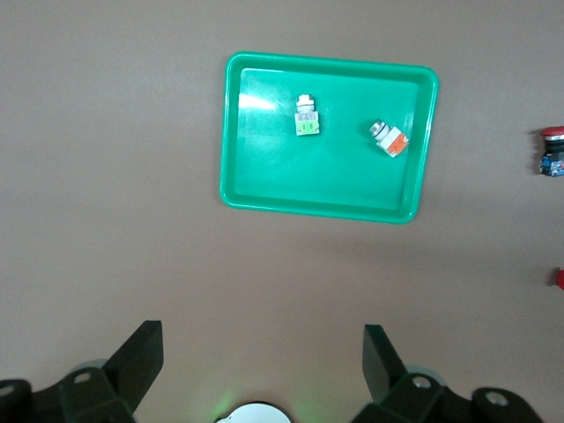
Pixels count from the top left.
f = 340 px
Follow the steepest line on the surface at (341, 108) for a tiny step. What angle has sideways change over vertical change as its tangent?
90°

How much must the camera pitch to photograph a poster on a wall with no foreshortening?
77°

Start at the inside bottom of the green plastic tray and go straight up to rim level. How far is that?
0.9 in

